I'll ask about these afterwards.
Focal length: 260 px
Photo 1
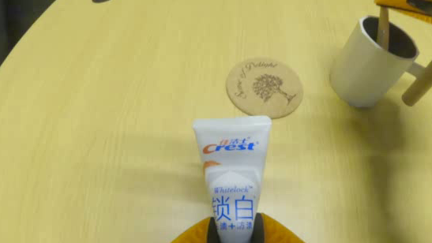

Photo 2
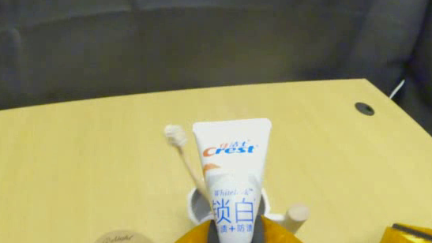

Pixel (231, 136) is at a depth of 150 mm.
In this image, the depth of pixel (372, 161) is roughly 434 mm.
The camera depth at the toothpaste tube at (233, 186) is 134 mm.
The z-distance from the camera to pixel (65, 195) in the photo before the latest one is 259 mm.
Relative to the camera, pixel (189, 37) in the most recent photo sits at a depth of 551 mm.
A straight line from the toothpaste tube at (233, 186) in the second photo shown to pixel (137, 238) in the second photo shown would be 233 mm long.
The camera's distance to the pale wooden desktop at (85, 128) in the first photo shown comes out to 301 mm.
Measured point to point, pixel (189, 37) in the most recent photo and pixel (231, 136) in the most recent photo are 467 mm apart.
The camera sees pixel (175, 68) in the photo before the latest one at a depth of 348 mm.
